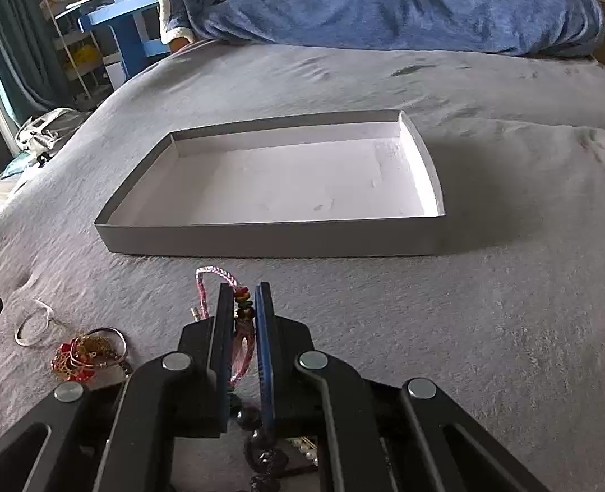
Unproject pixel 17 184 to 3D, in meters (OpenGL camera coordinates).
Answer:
(-1.369, 0.270, -1.234)

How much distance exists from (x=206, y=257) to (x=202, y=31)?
3.016 ft

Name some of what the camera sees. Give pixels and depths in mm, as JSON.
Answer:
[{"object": "grey bed", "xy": [526, 321], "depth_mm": 196}]

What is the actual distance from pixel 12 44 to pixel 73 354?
201.6 cm

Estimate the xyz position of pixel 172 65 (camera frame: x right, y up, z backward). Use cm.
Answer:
(-31.3, 45.1, -73.4)

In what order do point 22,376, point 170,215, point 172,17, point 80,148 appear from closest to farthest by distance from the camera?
point 22,376 → point 170,215 → point 80,148 → point 172,17

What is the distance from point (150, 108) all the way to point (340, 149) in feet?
1.381

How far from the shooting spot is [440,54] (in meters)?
0.683

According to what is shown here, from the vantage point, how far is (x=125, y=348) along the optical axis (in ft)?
0.706

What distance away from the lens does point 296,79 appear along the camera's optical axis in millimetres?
588

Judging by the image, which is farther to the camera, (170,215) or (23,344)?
(170,215)

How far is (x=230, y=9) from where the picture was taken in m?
0.853

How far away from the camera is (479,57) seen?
648mm

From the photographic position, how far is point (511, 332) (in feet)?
0.631

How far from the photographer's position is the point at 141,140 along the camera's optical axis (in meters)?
0.481

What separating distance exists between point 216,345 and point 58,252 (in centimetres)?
32.1

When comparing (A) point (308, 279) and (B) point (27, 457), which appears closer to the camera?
(B) point (27, 457)

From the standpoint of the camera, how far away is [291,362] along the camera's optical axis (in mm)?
86
